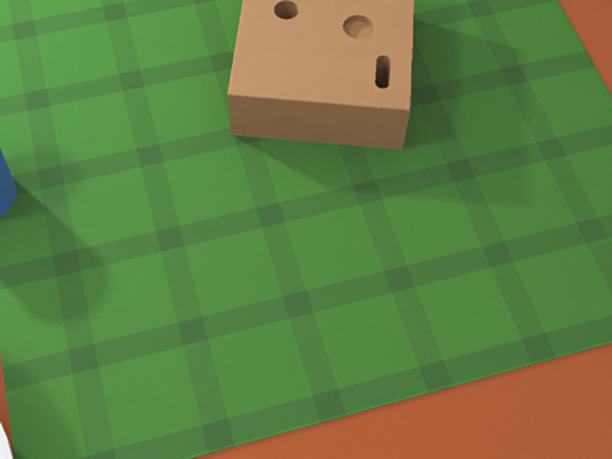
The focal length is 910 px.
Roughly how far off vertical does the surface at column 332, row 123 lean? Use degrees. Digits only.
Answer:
0
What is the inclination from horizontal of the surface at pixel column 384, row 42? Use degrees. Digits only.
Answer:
0
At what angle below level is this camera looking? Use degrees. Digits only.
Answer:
61
